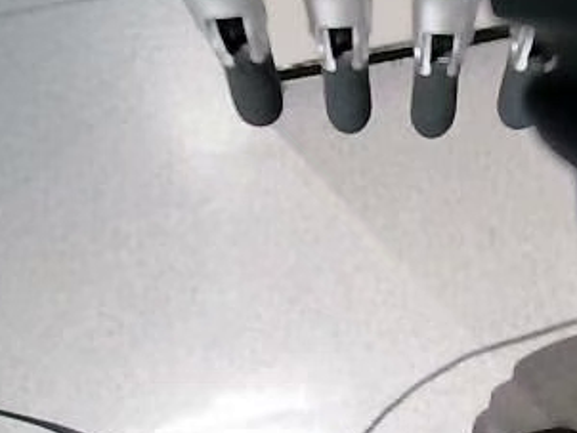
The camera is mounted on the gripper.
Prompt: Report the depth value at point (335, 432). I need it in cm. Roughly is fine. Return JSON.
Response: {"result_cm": 57}

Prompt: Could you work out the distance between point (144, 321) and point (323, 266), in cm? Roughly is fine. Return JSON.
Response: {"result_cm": 21}

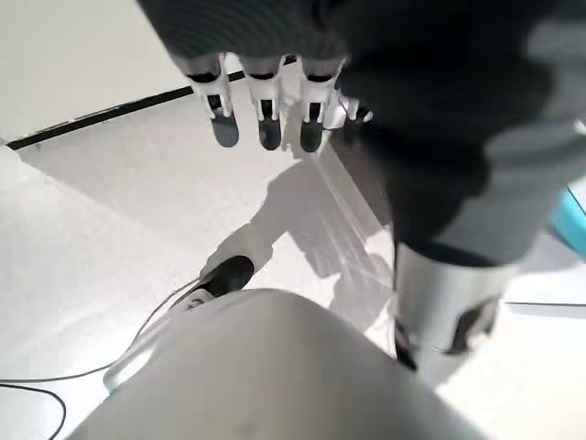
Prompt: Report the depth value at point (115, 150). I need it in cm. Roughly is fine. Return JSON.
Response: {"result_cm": 59}

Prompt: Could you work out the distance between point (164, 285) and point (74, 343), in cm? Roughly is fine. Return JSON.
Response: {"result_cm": 17}

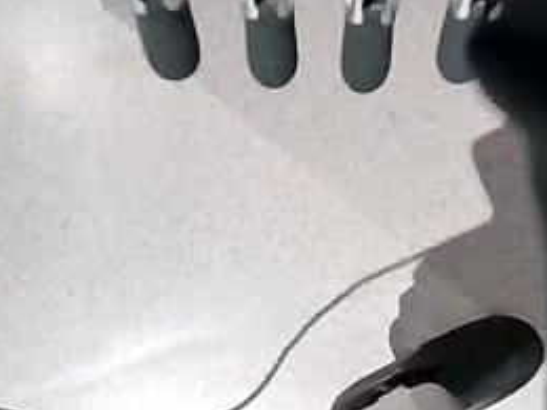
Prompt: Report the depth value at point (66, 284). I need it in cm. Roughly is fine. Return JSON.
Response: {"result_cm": 62}

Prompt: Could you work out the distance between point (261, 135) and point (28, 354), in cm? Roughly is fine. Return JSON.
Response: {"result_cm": 30}

